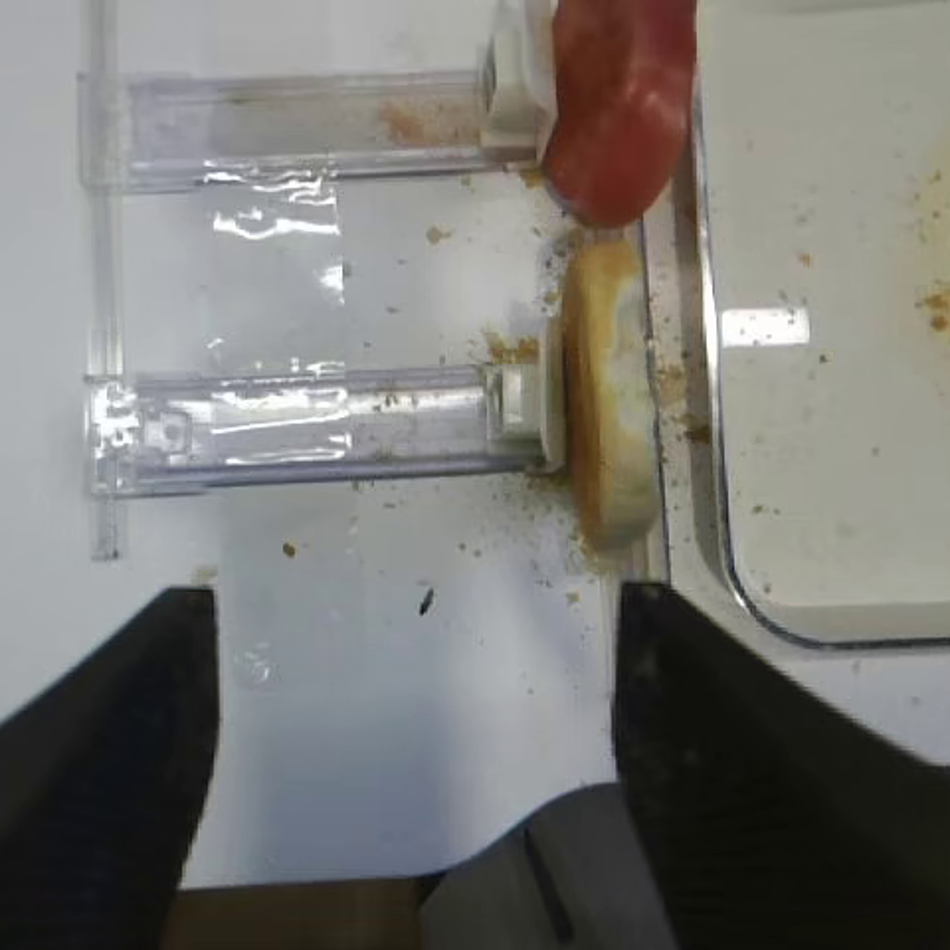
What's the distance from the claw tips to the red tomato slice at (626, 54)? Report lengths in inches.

8.2 in

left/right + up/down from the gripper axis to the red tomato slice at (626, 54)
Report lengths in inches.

right 2.4 in and up 2.7 in

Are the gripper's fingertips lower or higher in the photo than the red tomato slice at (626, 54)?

lower

